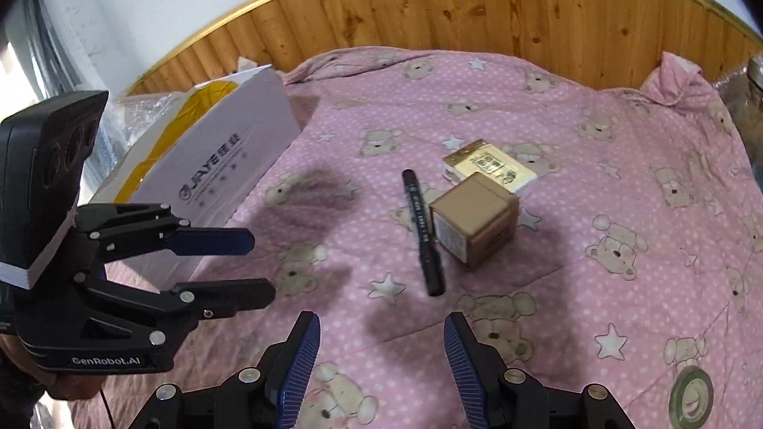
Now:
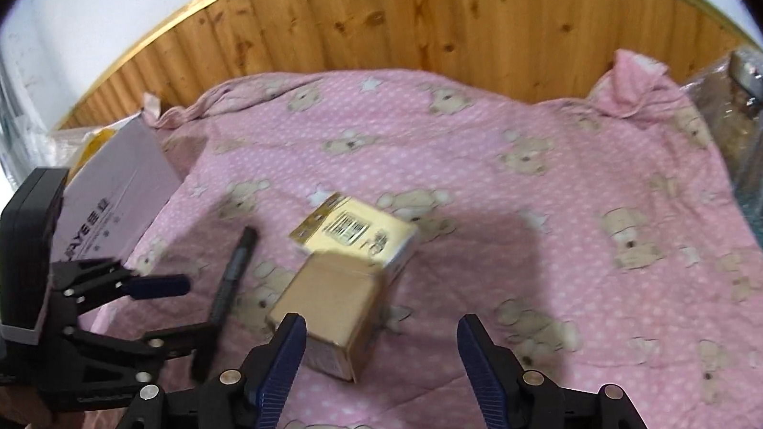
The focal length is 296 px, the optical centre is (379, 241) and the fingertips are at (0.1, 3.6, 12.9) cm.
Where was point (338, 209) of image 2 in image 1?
[481, 149]
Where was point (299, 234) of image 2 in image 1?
[451, 159]
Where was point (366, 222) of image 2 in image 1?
[501, 161]
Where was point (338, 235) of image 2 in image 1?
[480, 165]
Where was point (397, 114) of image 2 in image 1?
[499, 88]
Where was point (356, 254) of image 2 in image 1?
[494, 180]
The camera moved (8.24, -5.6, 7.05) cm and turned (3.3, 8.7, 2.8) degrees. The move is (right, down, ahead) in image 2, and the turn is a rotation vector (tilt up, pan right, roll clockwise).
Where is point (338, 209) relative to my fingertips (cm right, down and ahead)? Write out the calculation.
In image 1: (481, 149)
Lens distortion: too large to triangulate
Depth by eye ≈ 21.0 cm
Right of the camera = (x − centre x) × depth ÷ focal length = (338 − 379) × 21.0 ÷ 296 = -2.9 cm
Down from the camera = (y − centre y) × depth ÷ focal length = (209 − 241) × 21.0 ÷ 296 = -2.3 cm
Offset = (right, down, depth) − fingertips = (-2.9, -2.3, 21.0) − (0.1, 3.6, 12.9) = (-3.0, -5.9, 8.1) cm
Would closing now pinch that exact spot? no
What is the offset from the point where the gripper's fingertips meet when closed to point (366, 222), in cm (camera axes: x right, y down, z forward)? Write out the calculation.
In image 1: (501, 161)
Lens distortion: too large to triangulate
Depth by eye ≈ 19.8 cm
Right of the camera = (x − centre x) × depth ÷ focal length = (366 − 379) × 19.8 ÷ 296 = -0.9 cm
Down from the camera = (y − centre y) × depth ÷ focal length = (222 − 241) × 19.8 ÷ 296 = -1.3 cm
Offset = (right, down, depth) − fingertips = (-0.9, -1.3, 19.8) − (0.1, 3.6, 12.9) = (-1.0, -4.9, 6.9) cm
Would closing now pinch that exact spot? no
